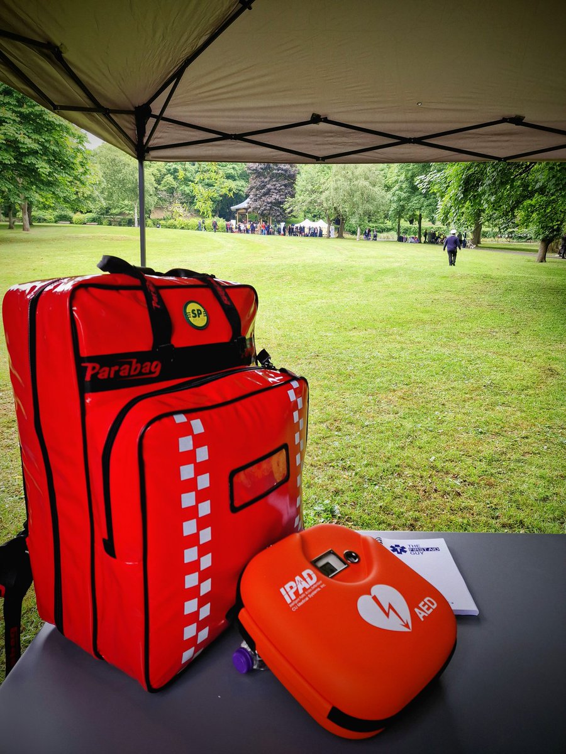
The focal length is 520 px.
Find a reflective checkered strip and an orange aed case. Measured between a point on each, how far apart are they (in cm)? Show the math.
Reflective checkered strip: pixel (195, 534), depth ~ 59.0 cm
Orange aed case: pixel (344, 626), depth ~ 54.5 cm
Gap in the image plane ~ 18.5 cm
Depth gap = 59.0 - 54.5 = 4.5 cm
Distance = sqrt(gap in the image plane**2 + depth gap**2) = sqrt(18.5**2 + 4.5**2) = 19.0 cm
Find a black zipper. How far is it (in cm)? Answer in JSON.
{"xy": [43, 449], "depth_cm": 63.3}
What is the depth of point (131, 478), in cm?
55.5
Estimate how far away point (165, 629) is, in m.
0.587
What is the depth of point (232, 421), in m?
0.623
